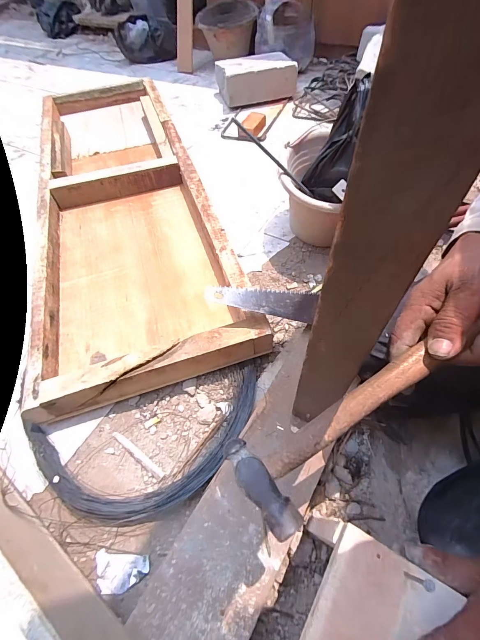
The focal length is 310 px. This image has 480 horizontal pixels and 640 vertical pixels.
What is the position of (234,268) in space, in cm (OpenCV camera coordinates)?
(-1.0, -10.1, 60.2)

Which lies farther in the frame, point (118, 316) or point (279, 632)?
point (118, 316)

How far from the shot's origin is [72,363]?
1.832 ft

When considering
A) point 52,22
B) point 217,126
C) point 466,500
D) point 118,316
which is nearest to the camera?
point 466,500

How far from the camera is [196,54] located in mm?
1517

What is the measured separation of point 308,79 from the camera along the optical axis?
51.72 inches

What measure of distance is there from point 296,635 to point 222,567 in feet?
0.386

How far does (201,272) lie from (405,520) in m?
0.544

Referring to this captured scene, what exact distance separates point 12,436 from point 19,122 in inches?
47.27

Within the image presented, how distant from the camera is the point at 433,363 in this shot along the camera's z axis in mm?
259

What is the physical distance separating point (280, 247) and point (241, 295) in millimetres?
287

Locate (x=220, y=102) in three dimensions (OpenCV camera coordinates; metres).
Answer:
(-0.076, -0.844, 1.209)

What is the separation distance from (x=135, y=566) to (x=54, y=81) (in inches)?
74.98

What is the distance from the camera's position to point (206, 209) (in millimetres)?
712

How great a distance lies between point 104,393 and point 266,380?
0.264 metres

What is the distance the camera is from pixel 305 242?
2.425ft

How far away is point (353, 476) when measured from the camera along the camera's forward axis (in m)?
0.439

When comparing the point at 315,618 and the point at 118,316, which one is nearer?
the point at 315,618

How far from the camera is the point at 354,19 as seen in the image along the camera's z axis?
3.856 feet

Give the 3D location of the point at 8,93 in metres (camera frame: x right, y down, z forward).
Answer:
(-1.022, -0.999, 1.371)

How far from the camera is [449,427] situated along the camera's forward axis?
1.520 feet

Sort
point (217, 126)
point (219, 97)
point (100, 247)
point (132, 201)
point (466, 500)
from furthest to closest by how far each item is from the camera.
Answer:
point (219, 97)
point (217, 126)
point (132, 201)
point (100, 247)
point (466, 500)

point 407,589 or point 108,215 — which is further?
point 108,215
